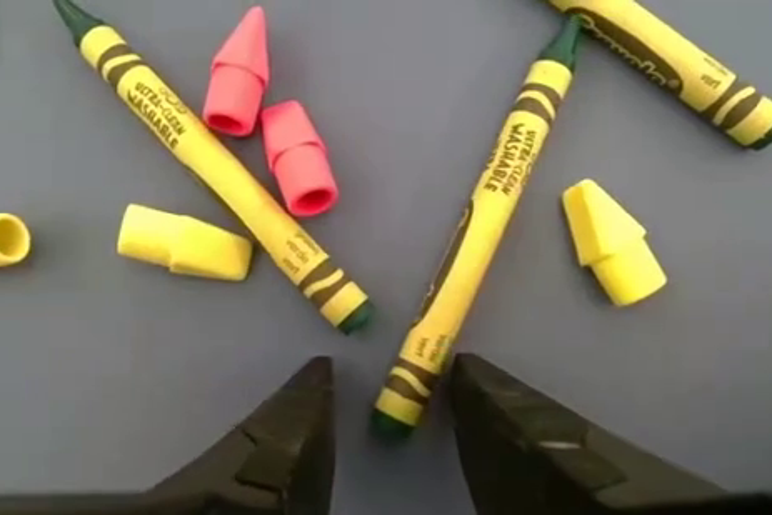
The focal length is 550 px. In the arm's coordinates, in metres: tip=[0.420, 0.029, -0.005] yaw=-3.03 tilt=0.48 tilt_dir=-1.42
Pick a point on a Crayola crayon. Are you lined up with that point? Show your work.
Crayola crayon: pixel (744, 114)
Going straight down, the gripper lands at: (395, 393)
Offset right in the image ≈ 0.069 m
Offset up in the image ≈ 0.055 m
Image right, in the arm's axes = (cos(yaw), sin(yaw)) = (cos(-3.03), sin(-3.03)) = (-0.994, -0.111)
Image up, in the arm's axes = (-sin(yaw), cos(yaw)) = (0.111, -0.994)
Move = offset right * image right + offset up * image up = 0.069 * (-0.994, -0.111) + 0.055 * (0.111, -0.994) = (-0.062, -0.062) m
Goal = tip + move = (0.420, 0.029) + (-0.062, -0.062) = (0.358, -0.033) m
Distance to move = sqrt((-0.062)^2 + (-0.062)^2) = 0.088 m
Lined up (within 0.02 m)? 0.088 >= 0.02, so no
